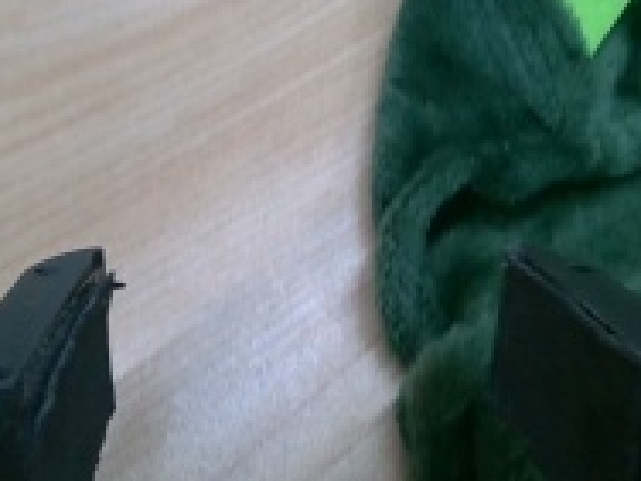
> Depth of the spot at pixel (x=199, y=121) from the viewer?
About 15.3 cm.
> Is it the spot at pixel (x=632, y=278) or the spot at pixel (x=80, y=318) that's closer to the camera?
The spot at pixel (x=80, y=318).
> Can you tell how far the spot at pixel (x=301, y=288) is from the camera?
About 14.1 cm.
